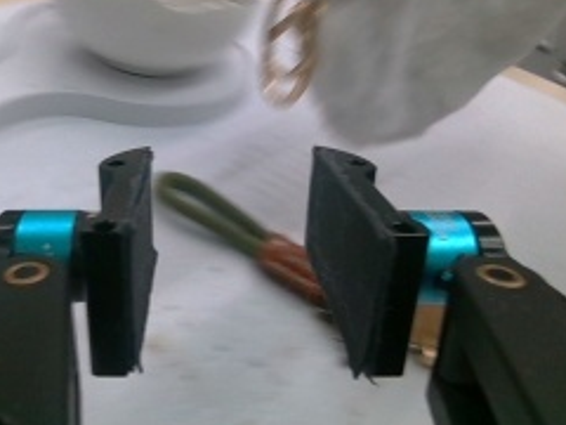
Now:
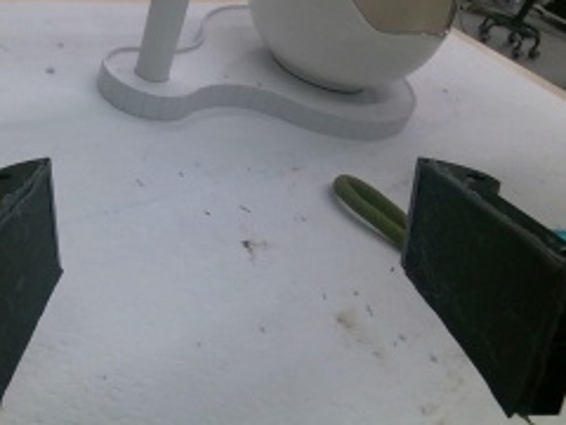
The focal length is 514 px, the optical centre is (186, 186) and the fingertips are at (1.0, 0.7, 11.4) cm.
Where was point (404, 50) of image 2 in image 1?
[213, 24]
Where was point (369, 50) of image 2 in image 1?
[177, 30]
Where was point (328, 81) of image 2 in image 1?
[150, 69]
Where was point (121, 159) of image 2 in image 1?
out of view
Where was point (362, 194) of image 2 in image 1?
[183, 189]
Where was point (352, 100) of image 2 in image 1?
[179, 84]
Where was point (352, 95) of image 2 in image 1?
[179, 79]
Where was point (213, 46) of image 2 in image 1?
[27, 52]
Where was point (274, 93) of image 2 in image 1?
[85, 94]
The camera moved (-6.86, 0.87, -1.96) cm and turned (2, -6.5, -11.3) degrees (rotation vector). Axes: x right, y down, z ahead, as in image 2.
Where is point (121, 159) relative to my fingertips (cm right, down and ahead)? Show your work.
Match in image 1: out of view, so can't triangulate
Estimated depth ≈ 25.1 cm
Right of the camera = (x - centre x) · depth / focal length = (121 - 186) · 25.1 / 514 = -3.2 cm
Down from the camera = (y - centre y) · depth / focal length = (159 - 186) · 25.1 / 514 = -1.3 cm
From the fingertips = (right, down, depth) - fingertips = (-3.2, -1.3, 25.1) - (1.0, 0.7, 11.4) = (-4.2, -2.0, 13.7) cm
Would closing now pinch that exact spot? no
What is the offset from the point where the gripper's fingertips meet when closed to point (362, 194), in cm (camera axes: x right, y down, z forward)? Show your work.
Match in image 1: (183, 189)
Lens distortion: small
Corrected for the turn = (183, 189) rotated by (-2, 6.5, 11.3) degrees = (239, 212)
Shift in x = 239 - 362 = -123 px
Pixels from centre = 239 - 186 = 53 px
Depth = (focal length · move right - pixels from centre · move ahead) / shift = (514 · (-6.86) - 53 · (-1.96)) / (-123) = (-3526.04 - (-103.88)) / (-123) = -3422.16 / (-123) = 27.8 cm
Right of the camera = (x - centre x) · depth / focal length = (362 - 186) · 27.8 / 514 = 9.5 cm
Down from the camera = (y - centre y) · depth / focal length = (194 - 186) · 27.8 / 514 = 0.4 cm
From the fingertips = (right, down, depth) - fingertips = (9.5, 0.4, 27.8) - (1.0, 0.7, 11.4) = (8.5, -0.3, 16.4) cm
Would closing now pinch that exact spot? no
